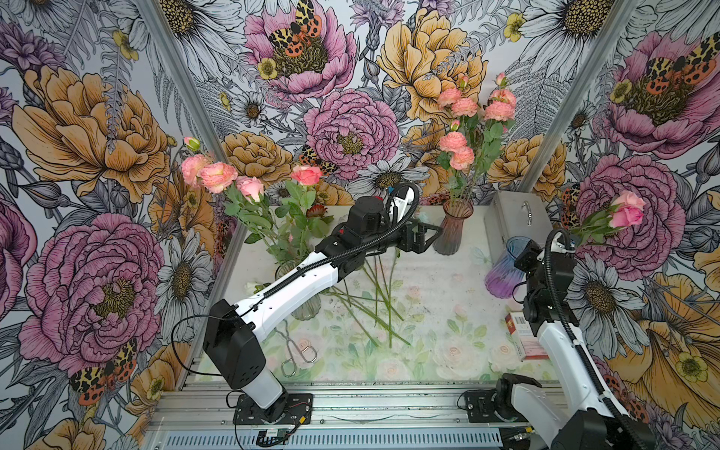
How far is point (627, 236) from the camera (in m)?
0.740
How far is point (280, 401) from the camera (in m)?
0.658
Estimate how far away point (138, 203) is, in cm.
69.8
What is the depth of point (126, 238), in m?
0.665
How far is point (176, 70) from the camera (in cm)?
81.8
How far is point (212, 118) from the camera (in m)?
0.965
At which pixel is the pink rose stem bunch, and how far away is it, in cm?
(243, 195), 66.7 cm
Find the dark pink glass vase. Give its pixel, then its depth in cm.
(455, 210), 98.2 cm
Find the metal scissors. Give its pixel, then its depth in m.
(288, 369), 0.825 m
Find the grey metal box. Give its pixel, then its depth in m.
(505, 217), 0.995 m
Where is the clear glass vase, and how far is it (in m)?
(309, 311), 0.902 m
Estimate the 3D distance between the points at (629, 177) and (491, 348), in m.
0.590
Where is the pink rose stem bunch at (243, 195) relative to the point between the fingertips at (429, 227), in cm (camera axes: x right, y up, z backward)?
-44.3, 7.5, 3.6
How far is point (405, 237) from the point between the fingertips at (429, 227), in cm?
11.0
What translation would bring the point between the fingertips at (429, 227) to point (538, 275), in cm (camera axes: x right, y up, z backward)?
22.2, -10.8, 7.9
